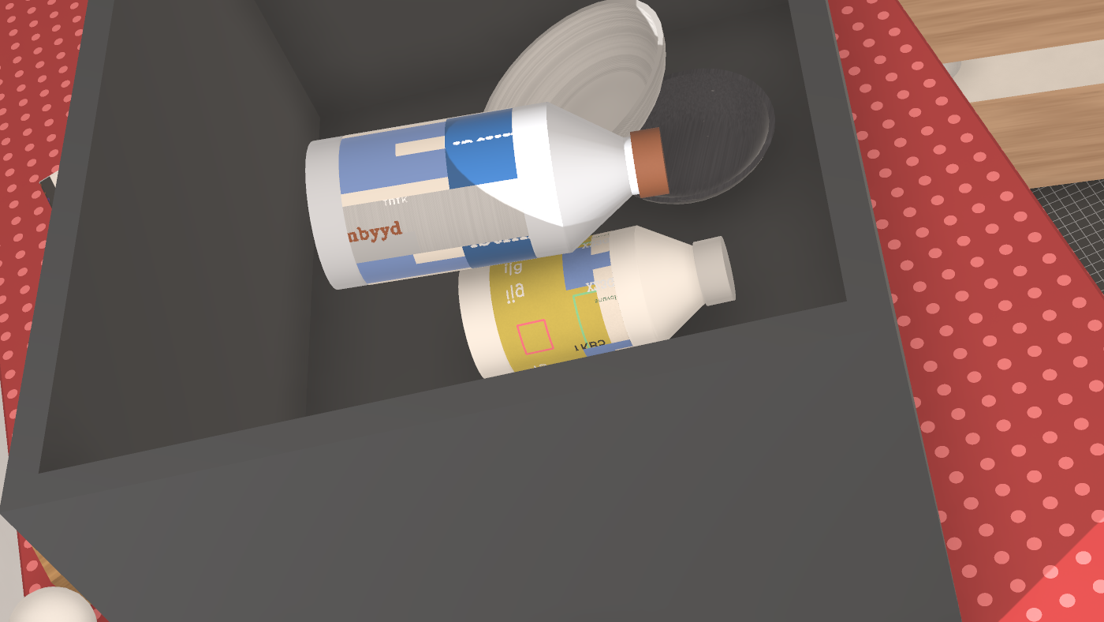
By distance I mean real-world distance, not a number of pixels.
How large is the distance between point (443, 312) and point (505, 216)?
0.126 m

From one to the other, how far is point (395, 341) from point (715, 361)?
0.358 m

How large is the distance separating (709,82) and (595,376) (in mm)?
381

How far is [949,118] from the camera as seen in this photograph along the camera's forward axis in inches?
34.23

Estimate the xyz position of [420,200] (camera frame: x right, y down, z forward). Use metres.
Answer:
(-0.057, -0.048, 0.768)

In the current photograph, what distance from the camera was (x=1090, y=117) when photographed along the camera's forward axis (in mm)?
1847

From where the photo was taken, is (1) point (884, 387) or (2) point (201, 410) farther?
(2) point (201, 410)

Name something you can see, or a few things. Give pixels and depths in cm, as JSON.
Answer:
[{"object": "bottle", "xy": [470, 191], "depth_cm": 76.5}]

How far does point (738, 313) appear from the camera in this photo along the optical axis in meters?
0.830

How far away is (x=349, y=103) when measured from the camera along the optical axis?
38.91 inches

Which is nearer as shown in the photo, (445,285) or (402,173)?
(402,173)

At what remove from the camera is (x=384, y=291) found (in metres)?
0.902

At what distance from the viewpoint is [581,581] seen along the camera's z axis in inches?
25.37

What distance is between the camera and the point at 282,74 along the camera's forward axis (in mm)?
946

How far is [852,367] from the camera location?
55.0cm

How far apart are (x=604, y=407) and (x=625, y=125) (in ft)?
1.001

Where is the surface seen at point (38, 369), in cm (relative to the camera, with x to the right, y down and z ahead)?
(-18.2, 2.0, 62.7)

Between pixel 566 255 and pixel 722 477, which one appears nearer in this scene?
pixel 722 477
